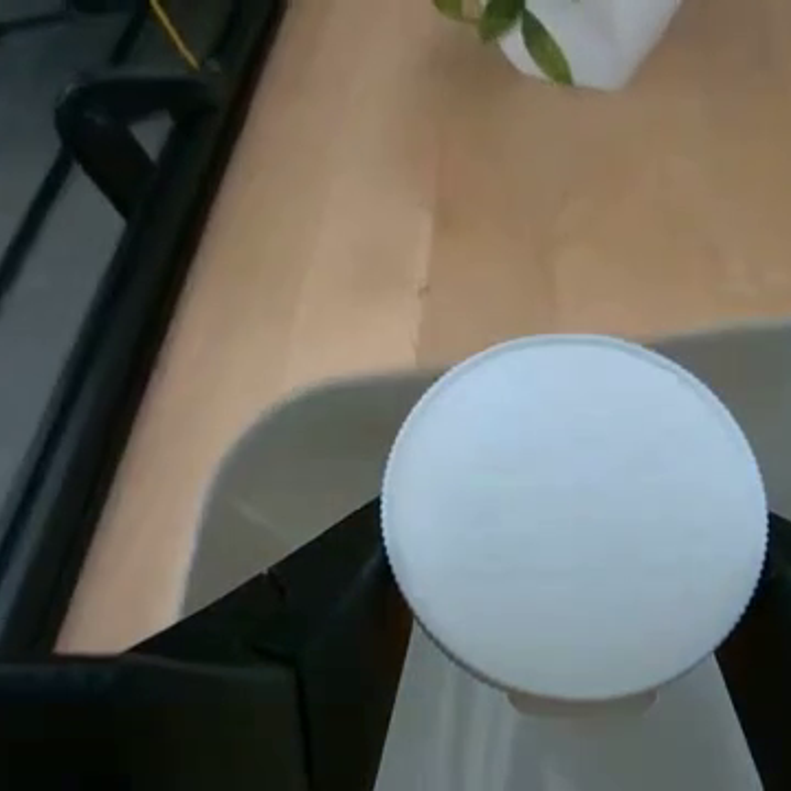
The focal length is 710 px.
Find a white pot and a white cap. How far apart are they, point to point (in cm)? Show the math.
White pot: pixel (605, 31), depth ≈ 25.0 cm
White cap: pixel (576, 513), depth ≈ 8.2 cm
Gap in the image plane ≈ 14.8 cm
Depth gap = 25.0 − 8.2 = 16.8 cm
Distance = √(gap in the image plane² + depth gap²) = √(14.8² + 16.8²) = 22.4 cm
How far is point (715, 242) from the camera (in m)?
0.229
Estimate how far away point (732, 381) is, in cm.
13.3
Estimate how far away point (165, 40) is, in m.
2.025
